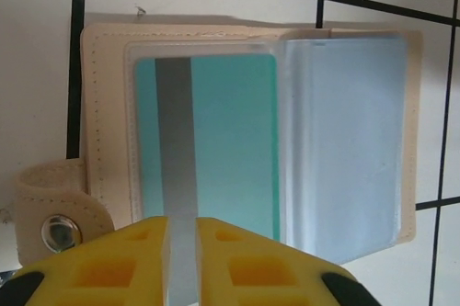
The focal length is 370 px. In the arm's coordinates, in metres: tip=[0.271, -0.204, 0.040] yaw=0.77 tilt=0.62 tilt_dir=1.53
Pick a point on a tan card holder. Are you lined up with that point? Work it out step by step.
Tan card holder: pixel (101, 118)
Spot straight below the gripper: (146, 205)
Error right in the picture ~ -0.013 m
Error up in the picture ~ 0.028 m
Picture right, in the arm's axes = (cos(yaw), sin(yaw)) = (cos(0.77), sin(0.77)) = (0.718, 0.696)
Picture up, in the arm's axes = (-sin(yaw), cos(yaw)) = (-0.696, 0.718)
Move = error right * picture right + error up * picture up = -0.013 * (0.718, 0.696) + 0.028 * (-0.696, 0.718) = (-0.029, 0.011) m
New position = tip + move = (0.271, -0.204) + (-0.029, 0.011) = (0.242, -0.193) m
Distance to move = sqrt((-0.029)**2 + 0.011**2) = 0.031 m
Lined up (within 0.02 m)? 0.031 >= 0.02, so no
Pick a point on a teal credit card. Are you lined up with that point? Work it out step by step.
Teal credit card: pixel (230, 145)
Spot straight below the gripper: (146, 205)
Error right in the picture ~ 0.032 m
Error up in the picture ~ 0.017 m
Picture right, in the arm's axes = (cos(yaw), sin(yaw)) = (cos(0.77), sin(0.77)) = (0.718, 0.696)
Picture up, in the arm's axes = (-sin(yaw), cos(yaw)) = (-0.696, 0.718)
Move = error right * picture right + error up * picture up = 0.032 * (0.718, 0.696) + 0.017 * (-0.696, 0.718) = (0.011, 0.034) m
New position = tip + move = (0.271, -0.204) + (0.011, 0.034) = (0.282, -0.170) m
Distance to move = sqrt(0.011**2 + 0.034**2) = 0.036 m
Lined up (within 0.02 m)? 0.036 >= 0.02, so no
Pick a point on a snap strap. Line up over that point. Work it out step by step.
Snap strap: pixel (55, 223)
Spot straight below the gripper: (146, 205)
Error right in the picture ~ -0.030 m
Error up in the picture ~ 0.006 m (measured in the arm's xy plane; from this camera angle, the point appears below the landing spot)
Picture right, in the arm's axes = (cos(yaw), sin(yaw)) = (cos(0.77), sin(0.77)) = (0.718, 0.696)
Picture up, in the arm's axes = (-sin(yaw), cos(yaw)) = (-0.696, 0.718)
Move = error right * picture right + error up * picture up = -0.030 * (0.718, 0.696) + 0.006 * (-0.696, 0.718) = (-0.026, -0.017) m
New position = tip + move = (0.271, -0.204) + (-0.026, -0.017) = (0.245, -0.221) m
Distance to move = sqrt((-0.026)**2 + (-0.017)**2) = 0.031 m
Already lined up (within 0.02 m)? 0.031 >= 0.02, so no
